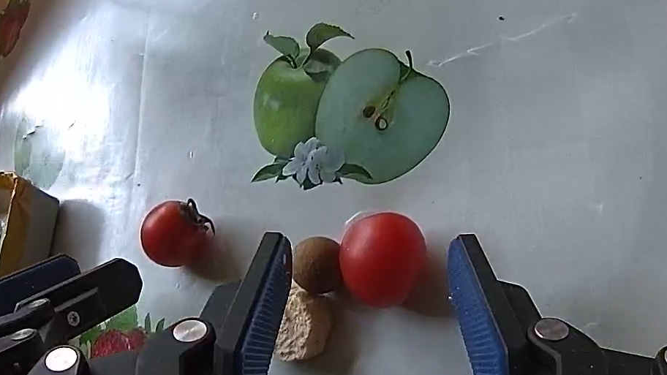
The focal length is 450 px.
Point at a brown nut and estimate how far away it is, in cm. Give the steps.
Position in the image: (317, 257)
Edges: (313, 237), (318, 294)
Apparent span = √((318 − 313)² + (294 − 237)²) = 57 px
Physical span ≈ 2.1 cm
Depth = focal length × physical span / apparent span = 450 × 2.1 / 57 = 16.6 cm
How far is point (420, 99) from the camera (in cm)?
18.8
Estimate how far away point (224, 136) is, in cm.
21.4
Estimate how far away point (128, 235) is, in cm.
21.4
